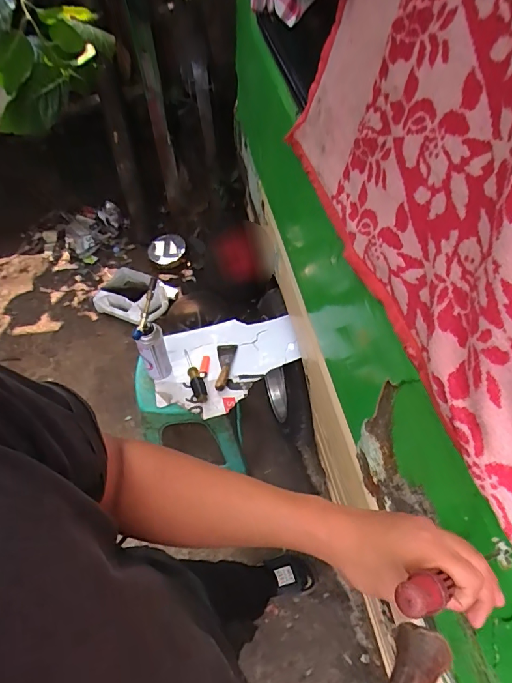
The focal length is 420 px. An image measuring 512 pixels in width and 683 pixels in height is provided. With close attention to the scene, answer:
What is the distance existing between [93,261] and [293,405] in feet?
4.173

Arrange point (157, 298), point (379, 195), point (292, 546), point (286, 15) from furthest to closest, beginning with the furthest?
point (157, 298) > point (286, 15) > point (379, 195) > point (292, 546)

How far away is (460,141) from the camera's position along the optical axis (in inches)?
16.65

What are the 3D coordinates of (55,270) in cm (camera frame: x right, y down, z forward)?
(-94.3, -33.2, 195.2)

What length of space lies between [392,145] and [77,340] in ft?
4.757

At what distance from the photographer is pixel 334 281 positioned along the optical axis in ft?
5.488

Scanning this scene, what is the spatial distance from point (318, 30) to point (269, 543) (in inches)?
34.15

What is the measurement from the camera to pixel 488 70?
0.387 meters

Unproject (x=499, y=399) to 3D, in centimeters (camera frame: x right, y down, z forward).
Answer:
(22.0, 5.3, 37.6)

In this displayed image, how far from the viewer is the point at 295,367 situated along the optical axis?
107.7 centimetres

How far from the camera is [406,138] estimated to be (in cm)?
50.3

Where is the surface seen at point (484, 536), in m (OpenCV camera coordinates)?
(0.248, 0.211, 0.452)

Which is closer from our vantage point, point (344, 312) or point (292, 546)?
point (292, 546)

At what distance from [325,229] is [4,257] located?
1.448m

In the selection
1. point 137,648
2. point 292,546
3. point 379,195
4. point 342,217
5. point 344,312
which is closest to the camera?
point 137,648

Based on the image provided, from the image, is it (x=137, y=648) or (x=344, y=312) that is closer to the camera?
(x=137, y=648)

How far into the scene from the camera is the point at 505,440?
0.378m

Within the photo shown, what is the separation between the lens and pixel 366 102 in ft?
1.900

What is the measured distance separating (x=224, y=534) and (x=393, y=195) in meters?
0.448

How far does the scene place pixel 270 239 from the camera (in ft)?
4.165

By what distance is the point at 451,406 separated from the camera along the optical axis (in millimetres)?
433

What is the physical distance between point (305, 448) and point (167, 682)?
3.926 feet

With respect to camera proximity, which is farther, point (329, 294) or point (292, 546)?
point (329, 294)
